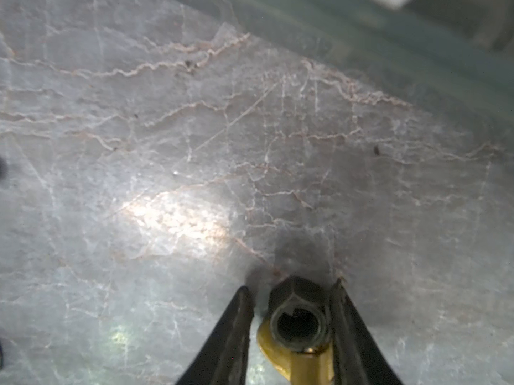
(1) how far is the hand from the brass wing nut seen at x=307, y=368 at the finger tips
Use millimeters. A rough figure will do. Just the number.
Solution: 22
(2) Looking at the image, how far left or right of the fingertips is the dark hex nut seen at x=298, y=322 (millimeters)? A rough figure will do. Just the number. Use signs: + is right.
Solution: +5
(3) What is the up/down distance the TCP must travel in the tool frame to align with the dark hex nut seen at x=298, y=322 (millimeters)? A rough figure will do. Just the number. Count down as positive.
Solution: +3
